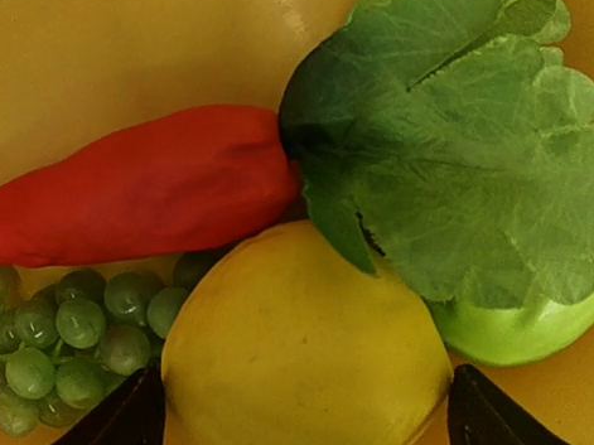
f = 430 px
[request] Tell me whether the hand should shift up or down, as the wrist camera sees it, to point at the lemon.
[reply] up
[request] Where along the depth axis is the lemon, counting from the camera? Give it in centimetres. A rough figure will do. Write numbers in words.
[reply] eight centimetres
